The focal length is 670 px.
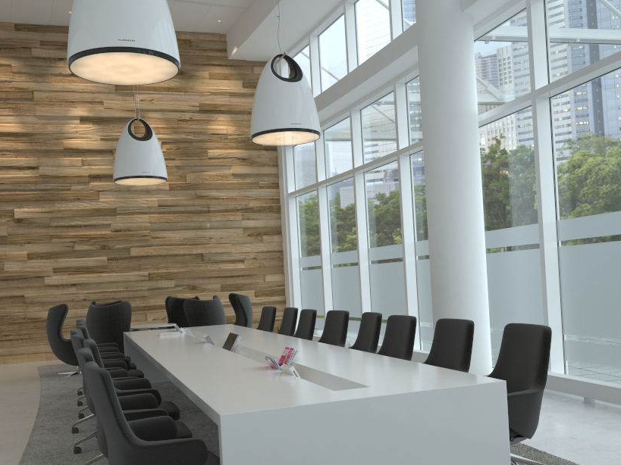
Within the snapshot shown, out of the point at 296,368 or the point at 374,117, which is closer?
the point at 296,368

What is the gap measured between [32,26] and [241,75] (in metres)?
4.26

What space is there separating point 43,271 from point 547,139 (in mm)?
10006

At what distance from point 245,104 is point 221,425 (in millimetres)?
12419

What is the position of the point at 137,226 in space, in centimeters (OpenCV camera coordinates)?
(-357, -11, 1389)

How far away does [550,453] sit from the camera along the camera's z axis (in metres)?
4.65

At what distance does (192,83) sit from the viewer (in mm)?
14486

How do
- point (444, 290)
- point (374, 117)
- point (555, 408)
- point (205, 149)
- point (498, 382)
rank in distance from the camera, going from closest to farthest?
point (498, 382) → point (555, 408) → point (444, 290) → point (374, 117) → point (205, 149)

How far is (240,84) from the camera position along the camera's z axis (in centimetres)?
1479

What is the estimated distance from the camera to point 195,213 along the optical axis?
14280mm

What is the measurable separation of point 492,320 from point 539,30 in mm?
3415

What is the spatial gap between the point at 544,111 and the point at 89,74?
4.64 meters

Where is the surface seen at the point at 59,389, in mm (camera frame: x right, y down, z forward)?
(-3399, 2128, 8964)

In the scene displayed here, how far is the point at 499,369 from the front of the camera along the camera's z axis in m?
4.21

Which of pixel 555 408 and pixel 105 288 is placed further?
pixel 105 288

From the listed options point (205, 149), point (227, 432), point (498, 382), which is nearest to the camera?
point (227, 432)

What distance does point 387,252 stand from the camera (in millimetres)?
11017

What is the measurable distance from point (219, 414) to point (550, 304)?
513 centimetres

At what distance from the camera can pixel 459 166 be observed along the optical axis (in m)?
7.77

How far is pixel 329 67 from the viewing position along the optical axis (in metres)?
13.0

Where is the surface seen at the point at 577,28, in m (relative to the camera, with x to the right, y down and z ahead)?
(2.67, -2.04, 6.91)

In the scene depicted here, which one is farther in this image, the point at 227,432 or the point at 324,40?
the point at 324,40

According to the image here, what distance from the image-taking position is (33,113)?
13.5m
